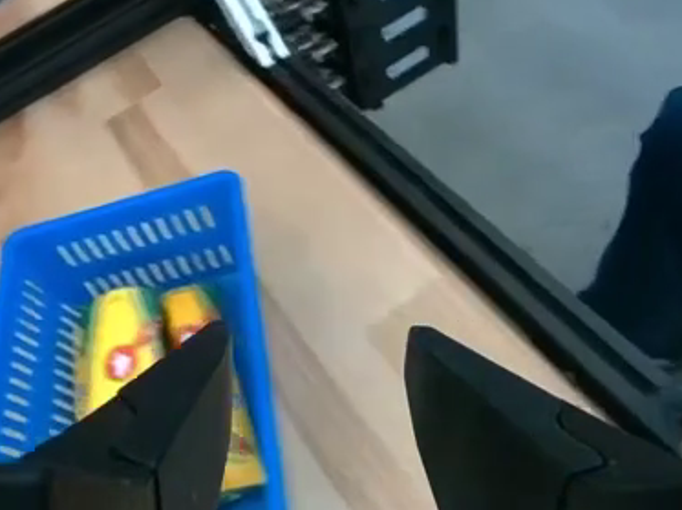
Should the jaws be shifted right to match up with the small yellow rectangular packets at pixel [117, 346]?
no

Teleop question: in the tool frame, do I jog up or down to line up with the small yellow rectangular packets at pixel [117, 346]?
down

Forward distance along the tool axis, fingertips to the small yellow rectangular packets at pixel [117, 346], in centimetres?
~11.9 centimeters

